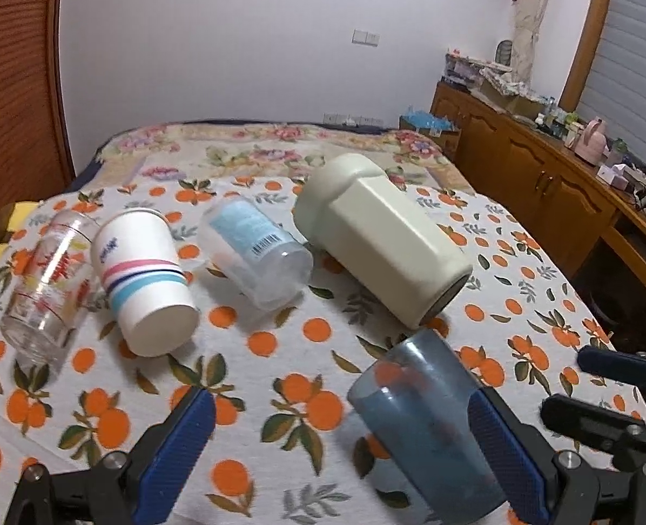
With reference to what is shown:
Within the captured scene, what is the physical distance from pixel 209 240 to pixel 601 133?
1731 mm

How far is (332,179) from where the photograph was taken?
249 millimetres

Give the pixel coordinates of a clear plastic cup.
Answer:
[255, 258]

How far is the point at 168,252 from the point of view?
20.5cm

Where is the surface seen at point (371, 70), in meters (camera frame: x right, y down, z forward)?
(0.297, -1.278, 1.913)

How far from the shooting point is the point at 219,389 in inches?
7.49

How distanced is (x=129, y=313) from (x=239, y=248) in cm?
8.7

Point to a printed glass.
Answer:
(50, 290)

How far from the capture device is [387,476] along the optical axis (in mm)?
161

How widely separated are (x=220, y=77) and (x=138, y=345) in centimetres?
203.3

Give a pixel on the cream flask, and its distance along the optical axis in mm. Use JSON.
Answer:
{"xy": [382, 242], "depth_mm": 227}

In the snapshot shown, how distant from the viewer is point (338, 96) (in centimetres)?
200.8

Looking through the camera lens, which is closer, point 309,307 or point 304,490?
point 304,490

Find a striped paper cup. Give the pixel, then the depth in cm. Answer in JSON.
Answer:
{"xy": [145, 285], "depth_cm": 17.6}

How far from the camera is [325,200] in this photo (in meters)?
0.249

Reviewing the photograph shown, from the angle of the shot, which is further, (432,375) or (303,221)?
(303,221)

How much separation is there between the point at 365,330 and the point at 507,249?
0.819ft

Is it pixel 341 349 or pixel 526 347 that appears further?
pixel 526 347

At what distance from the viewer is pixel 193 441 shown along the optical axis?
88mm

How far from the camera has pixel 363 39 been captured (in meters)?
1.756

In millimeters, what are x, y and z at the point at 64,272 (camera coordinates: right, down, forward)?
(-181, 1, 179)
